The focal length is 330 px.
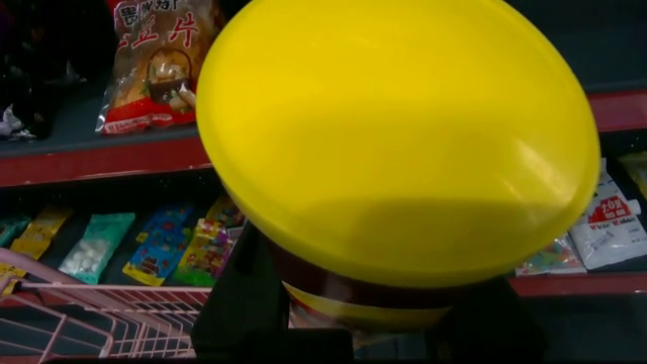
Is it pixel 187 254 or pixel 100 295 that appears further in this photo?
pixel 187 254

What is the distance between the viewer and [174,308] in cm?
56.2

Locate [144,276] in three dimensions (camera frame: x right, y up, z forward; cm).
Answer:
(-41.8, -19.8, 74.7)

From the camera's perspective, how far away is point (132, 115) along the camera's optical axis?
17.23 inches

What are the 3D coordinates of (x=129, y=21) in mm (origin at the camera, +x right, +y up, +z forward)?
(-281, 241, 462)

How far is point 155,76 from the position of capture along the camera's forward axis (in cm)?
42.5

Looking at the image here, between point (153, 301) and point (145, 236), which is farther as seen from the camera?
point (145, 236)

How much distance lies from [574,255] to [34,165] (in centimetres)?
92.7

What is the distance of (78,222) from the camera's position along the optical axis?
977 mm

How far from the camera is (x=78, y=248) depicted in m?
0.862

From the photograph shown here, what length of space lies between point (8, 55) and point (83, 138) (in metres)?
0.179

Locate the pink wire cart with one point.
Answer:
(101, 313)

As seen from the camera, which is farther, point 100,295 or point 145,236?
point 145,236

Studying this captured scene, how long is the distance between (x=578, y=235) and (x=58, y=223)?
1.359 metres

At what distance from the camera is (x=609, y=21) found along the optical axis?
0.435 m

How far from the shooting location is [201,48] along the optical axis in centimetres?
44.7

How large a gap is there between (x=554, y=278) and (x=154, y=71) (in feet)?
2.498

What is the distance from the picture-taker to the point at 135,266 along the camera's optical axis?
30.00 inches
